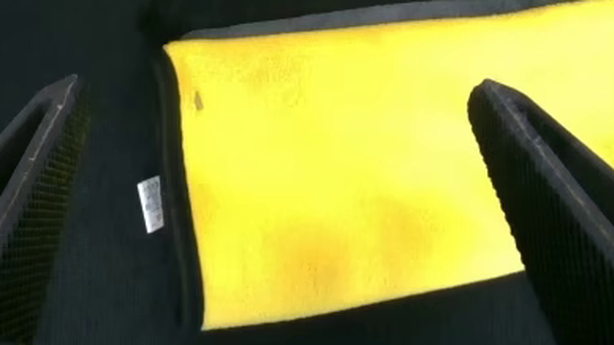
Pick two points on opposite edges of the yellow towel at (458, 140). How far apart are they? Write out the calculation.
Actual size ≈ 13.3 cm
Endpoints: (442, 19), (478, 278)
Size in the image = sqrt((478 - 442)^2 + (278 - 19)^2) = 261 px
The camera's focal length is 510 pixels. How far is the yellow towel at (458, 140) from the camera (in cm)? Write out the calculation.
Distance from the camera = focal length * actual size / size in the image = 510 * 13.3 / 261 = 26.0 cm
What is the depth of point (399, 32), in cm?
26.3
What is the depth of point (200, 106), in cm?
24.5
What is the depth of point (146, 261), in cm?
24.6
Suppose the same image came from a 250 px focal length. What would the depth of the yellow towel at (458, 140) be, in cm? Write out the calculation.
Distance from the camera = focal length * actual size / size in the image = 250 * 13.3 / 261 = 12.7 cm
